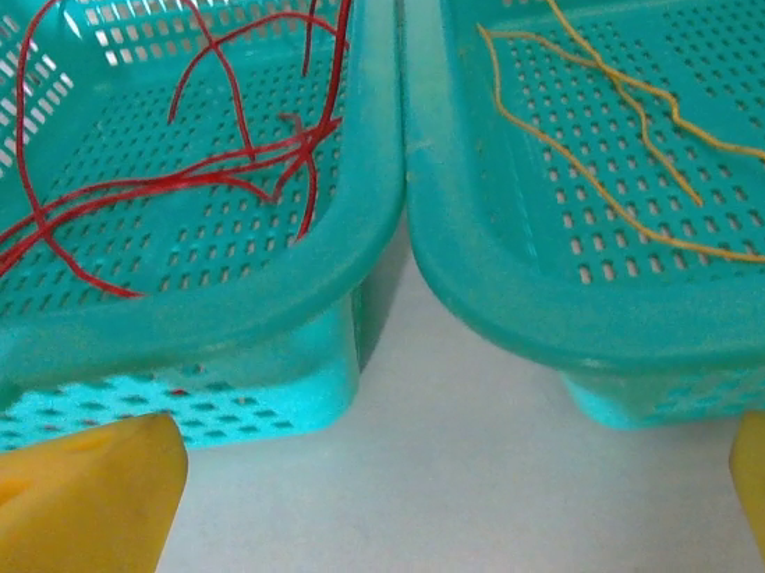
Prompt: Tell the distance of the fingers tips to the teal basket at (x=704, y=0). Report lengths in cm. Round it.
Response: The distance from the fingertips to the teal basket at (x=704, y=0) is 35cm.

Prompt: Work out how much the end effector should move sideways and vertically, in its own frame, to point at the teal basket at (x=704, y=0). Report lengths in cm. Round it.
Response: In the gripper's own frame, pointing the fingers straight at the teal basket at (x=704, y=0) calls for a shift of 16cm to the right and 6cm up.

